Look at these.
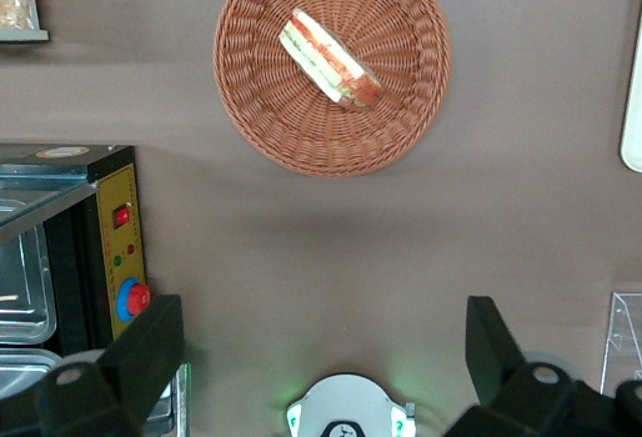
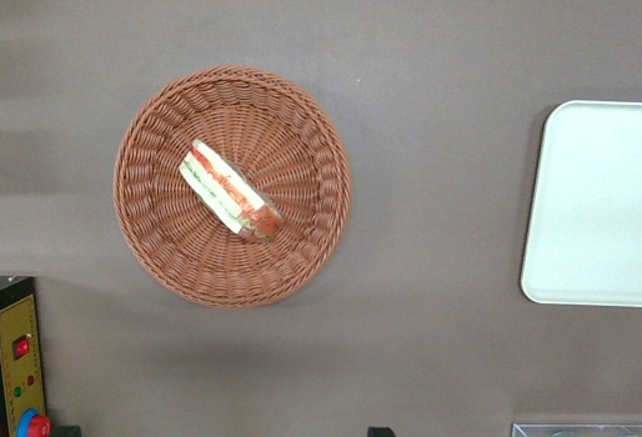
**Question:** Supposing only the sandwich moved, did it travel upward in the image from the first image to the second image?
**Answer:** no

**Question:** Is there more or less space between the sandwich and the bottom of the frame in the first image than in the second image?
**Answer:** more

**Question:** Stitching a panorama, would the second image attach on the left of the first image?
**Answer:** no

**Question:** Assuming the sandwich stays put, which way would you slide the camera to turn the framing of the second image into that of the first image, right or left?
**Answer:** left

